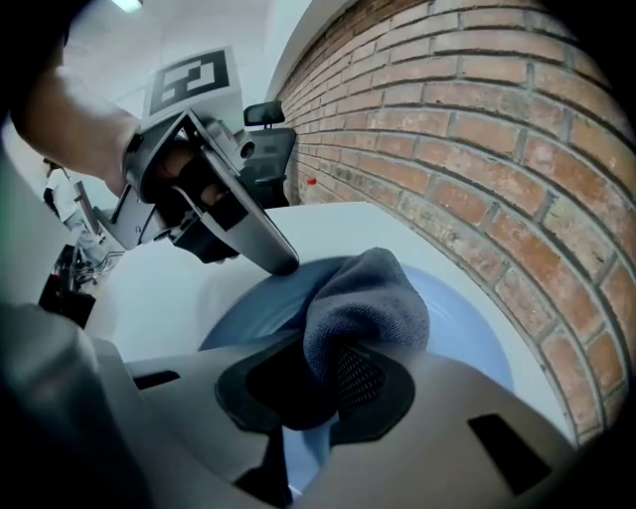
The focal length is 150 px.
### closest to cam between pixel x=318, y=132 and the cloth seen at x=370, y=299?
The cloth seen at x=370, y=299.

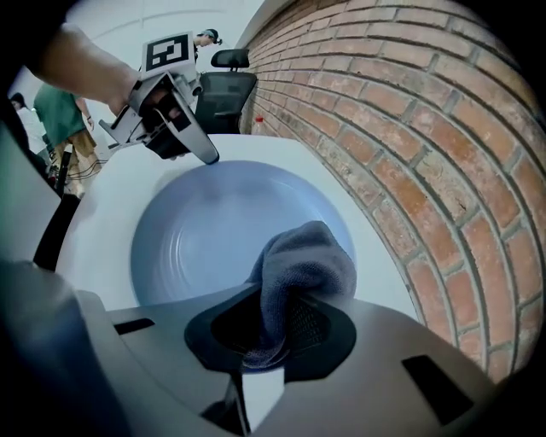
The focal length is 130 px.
### closest to cam between the cloth seen at x=304, y=265 and pixel x=231, y=183?
The cloth seen at x=304, y=265.

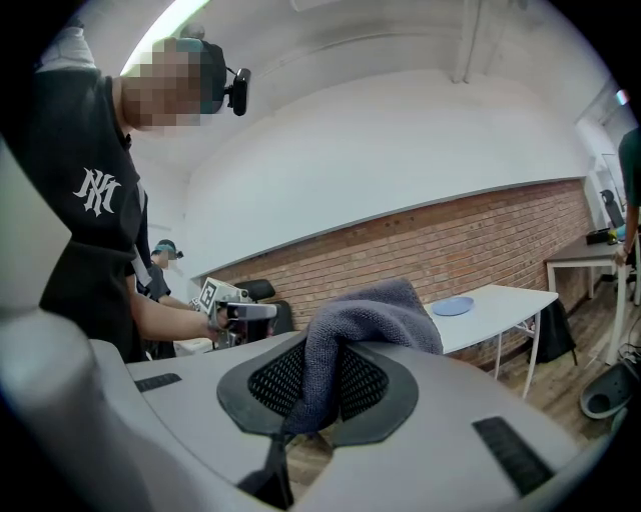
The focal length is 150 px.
### closest to cam between the dark grey-blue terry cloth seen at x=373, y=312 and pixel x=248, y=193?
The dark grey-blue terry cloth seen at x=373, y=312.

